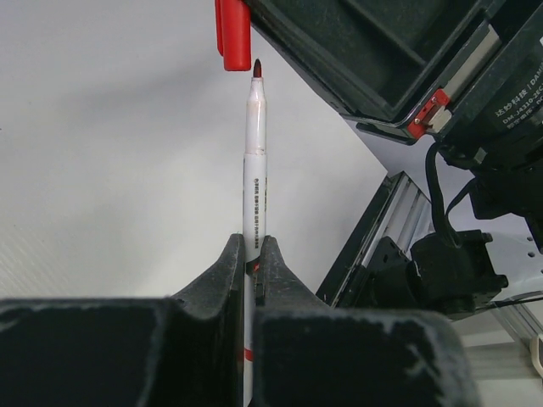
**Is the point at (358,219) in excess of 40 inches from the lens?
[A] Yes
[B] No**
B

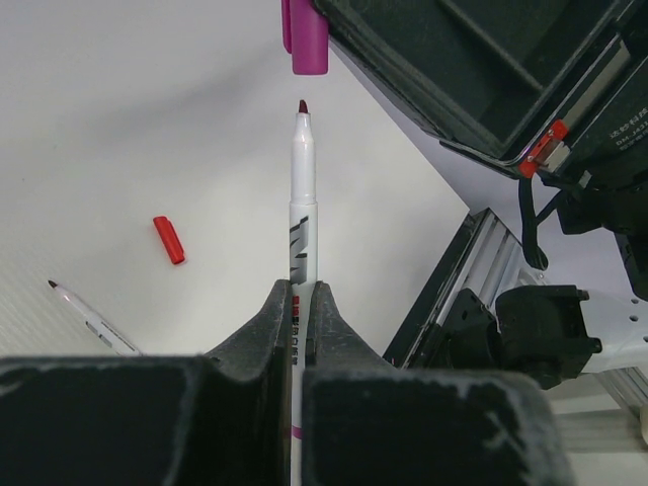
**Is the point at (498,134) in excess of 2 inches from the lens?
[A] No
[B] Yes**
B

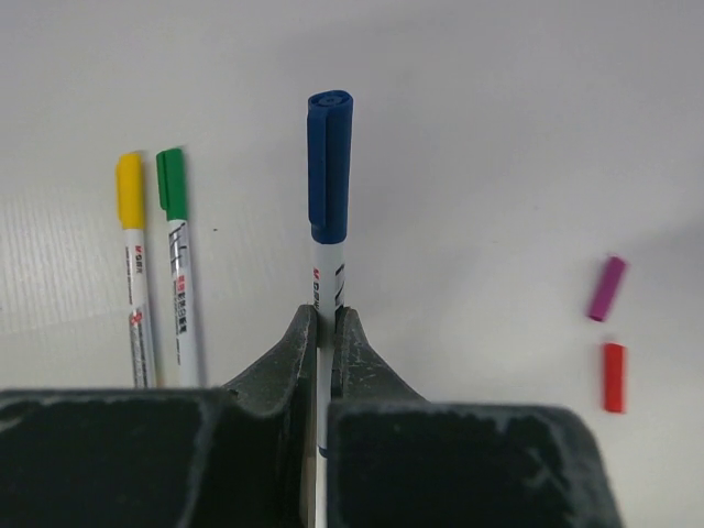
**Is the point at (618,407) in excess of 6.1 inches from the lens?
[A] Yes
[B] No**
A

